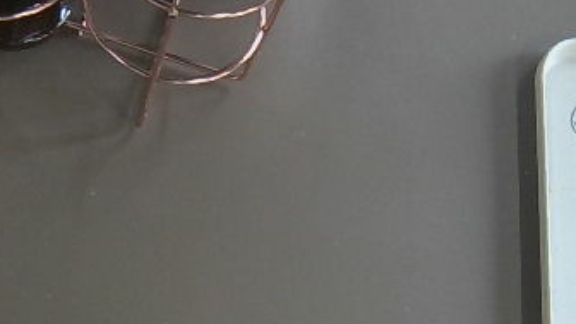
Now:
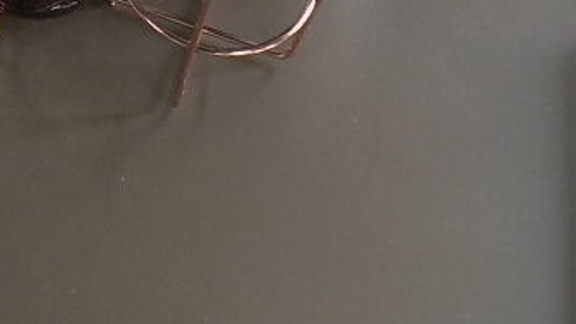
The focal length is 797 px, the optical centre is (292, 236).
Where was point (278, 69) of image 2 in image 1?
[232, 89]
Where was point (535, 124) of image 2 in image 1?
[467, 134]
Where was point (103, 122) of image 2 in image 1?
[74, 142]
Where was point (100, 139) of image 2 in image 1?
[71, 158]
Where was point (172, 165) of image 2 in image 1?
[137, 180]
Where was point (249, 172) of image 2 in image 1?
[207, 184]
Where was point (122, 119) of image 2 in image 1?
[91, 139]
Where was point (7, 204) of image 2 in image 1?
out of view
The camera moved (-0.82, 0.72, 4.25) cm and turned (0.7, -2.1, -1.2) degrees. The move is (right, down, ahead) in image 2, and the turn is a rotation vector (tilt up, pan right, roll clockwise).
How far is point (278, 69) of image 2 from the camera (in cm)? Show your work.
In image 1: (232, 89)
Lens distortion: small
Without the rotation = (232, 89) rotated by (-0.7, 2.1, 1.2) degrees = (264, 98)
Shift in y = 98 - 69 = 29 px
Pixels from centre = 98 - 236 = -138 px
Depth = (focal length * move down - pixels from centre * move ahead) / shift = (797 * 0.72 - (-138) * 4.25) / 29 = (573.84 - (-586.5)) / 29 = 1160.34 / 29 = 40.0 cm
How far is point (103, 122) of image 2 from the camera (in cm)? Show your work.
In image 1: (74, 142)
Lens distortion: small
Without the rotation = (74, 142) rotated by (-0.7, 2.1, 1.2) degrees = (107, 148)
Shift in y = 148 - 122 = 26 px
Pixels from centre = 148 - 236 = -88 px
Depth = (focal length * move down - pixels from centre * move ahead) / shift = (797 * 0.72 - (-88) * 4.25) / 26 = (573.84 - (-374)) / 26 = 947.84 / 26 = 36.5 cm
